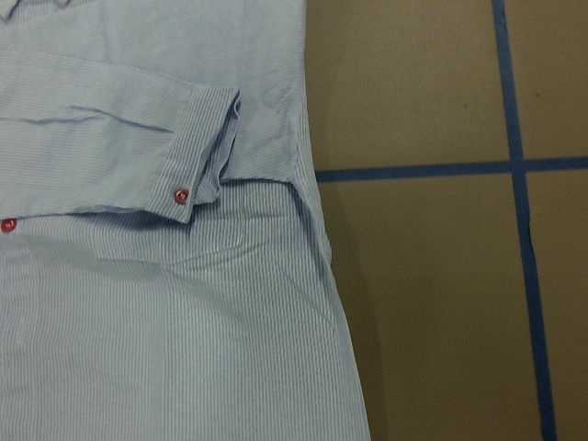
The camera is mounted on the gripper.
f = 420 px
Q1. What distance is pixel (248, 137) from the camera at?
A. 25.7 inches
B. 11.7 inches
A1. B.

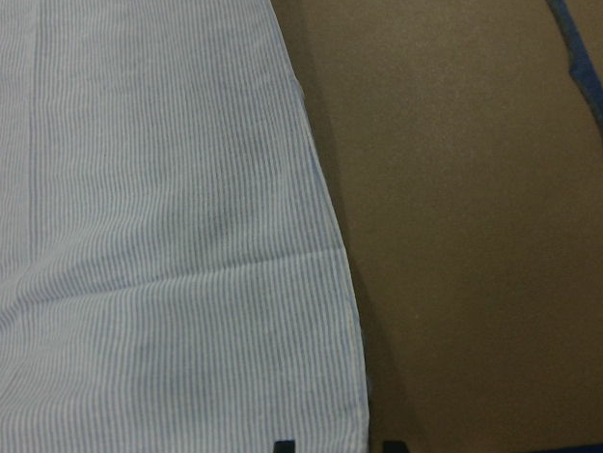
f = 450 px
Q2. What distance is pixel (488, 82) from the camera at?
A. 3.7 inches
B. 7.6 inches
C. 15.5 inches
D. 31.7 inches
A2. B.

